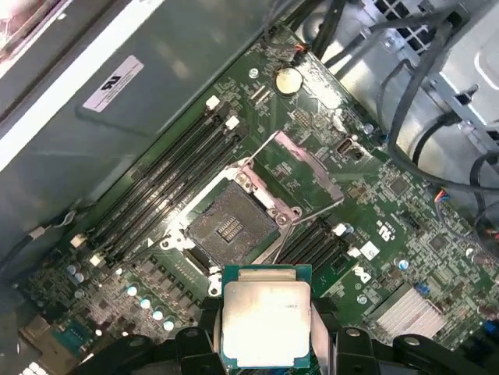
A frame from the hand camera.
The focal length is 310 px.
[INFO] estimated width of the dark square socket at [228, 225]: 6 centimetres.
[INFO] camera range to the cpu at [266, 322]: 15 centimetres.
